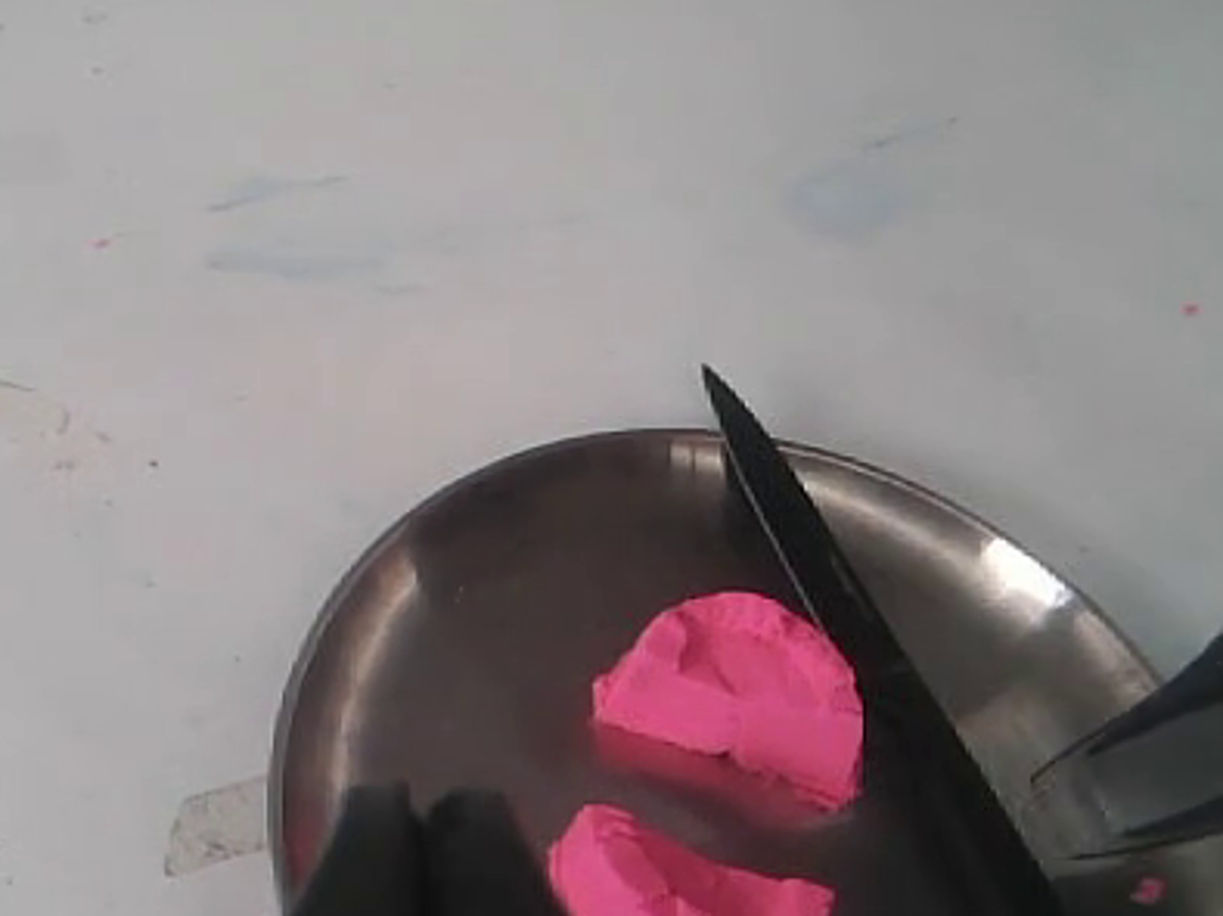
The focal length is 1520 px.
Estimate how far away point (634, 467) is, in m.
0.49
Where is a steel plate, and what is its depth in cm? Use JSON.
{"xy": [442, 625], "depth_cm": 46.0}
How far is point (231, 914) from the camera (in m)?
0.40
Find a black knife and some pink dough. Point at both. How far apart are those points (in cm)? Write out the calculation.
Black knife: pixel (907, 718), depth ≈ 41.9 cm
Pink dough: pixel (737, 690), depth ≈ 42.6 cm
Gap across the image ≈ 4.5 cm
Depth gap = 42.6 - 41.9 = 0.7 cm
Total distance = √(gap across the image² + depth gap²) = √(4.5² + 0.7²) = 4.6 cm
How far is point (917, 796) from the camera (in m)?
0.42
